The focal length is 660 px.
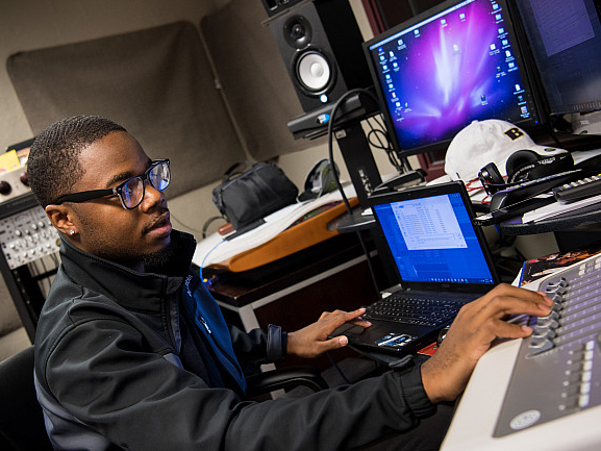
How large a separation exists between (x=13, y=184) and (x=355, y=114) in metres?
1.81

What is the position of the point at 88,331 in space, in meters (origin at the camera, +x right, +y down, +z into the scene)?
(-0.34, 0.17, 1.03)

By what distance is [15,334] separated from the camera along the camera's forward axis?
4009 millimetres

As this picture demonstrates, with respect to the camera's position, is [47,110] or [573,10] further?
[47,110]

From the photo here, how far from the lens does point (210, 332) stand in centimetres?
137

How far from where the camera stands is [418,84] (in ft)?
6.17

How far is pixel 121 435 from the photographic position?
96cm

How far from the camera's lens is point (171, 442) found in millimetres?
920

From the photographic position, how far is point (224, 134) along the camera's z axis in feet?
15.8

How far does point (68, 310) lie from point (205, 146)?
3.72 meters

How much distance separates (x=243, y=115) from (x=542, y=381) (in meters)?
4.32

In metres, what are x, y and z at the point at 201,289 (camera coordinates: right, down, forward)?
(-0.23, 0.15, 1.52)

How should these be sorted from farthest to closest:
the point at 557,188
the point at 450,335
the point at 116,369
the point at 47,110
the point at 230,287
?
the point at 47,110 → the point at 230,287 → the point at 557,188 → the point at 116,369 → the point at 450,335

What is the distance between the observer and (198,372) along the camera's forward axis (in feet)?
3.97

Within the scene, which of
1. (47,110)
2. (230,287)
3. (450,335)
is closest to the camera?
(450,335)

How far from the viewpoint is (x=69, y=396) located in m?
1.00

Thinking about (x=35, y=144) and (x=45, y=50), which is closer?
(x=35, y=144)

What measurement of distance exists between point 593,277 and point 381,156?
2643mm

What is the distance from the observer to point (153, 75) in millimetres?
4547

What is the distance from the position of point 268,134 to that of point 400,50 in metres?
2.65

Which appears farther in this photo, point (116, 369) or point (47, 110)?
point (47, 110)

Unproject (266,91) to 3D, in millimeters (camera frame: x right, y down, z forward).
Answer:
(-224, -871, 4290)

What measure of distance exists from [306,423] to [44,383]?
1.58 ft
